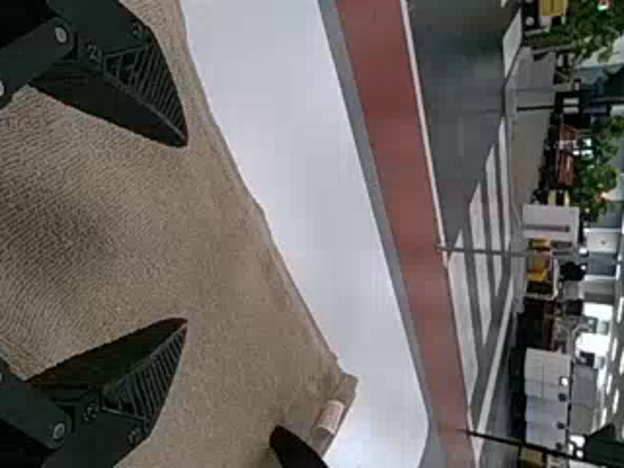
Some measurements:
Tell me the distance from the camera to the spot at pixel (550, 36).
About 23.6ft from the camera.
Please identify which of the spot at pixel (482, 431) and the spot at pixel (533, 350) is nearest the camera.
That would be the spot at pixel (482, 431).
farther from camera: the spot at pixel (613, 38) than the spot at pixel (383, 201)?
yep
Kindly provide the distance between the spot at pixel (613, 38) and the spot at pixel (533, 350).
It comes to 19.1ft.
